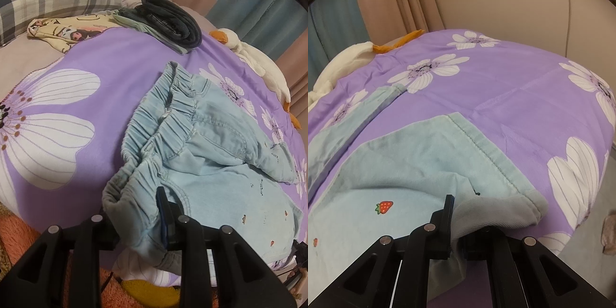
How far is the purple flower-print quilt near column 98, row 71 from where the picture was taken? [centimetres] Just the number.

15.4

Say the depth of the gathered elastic waist near column 173, row 132. [centimetres] Just the number.

13.3

Say which is nearer to the lens: the spot at pixel column 206, row 41 or the spot at pixel column 73, row 234.

spot at pixel column 73, row 234

So which is further, the spot at pixel column 119, row 73 or the spot at pixel column 86, row 170?

spot at pixel column 119, row 73

Tell which is farther away: the spot at pixel column 151, row 95 or the spot at pixel column 96, row 124.

spot at pixel column 151, row 95

i need the depth for the spot at pixel column 60, row 162
[centimetres] Just the number.

9.8

Work out how far the spot at pixel column 206, row 41 is from the purple flower-print quilt near column 98, row 71. [centimetres] Just the number.

49.8

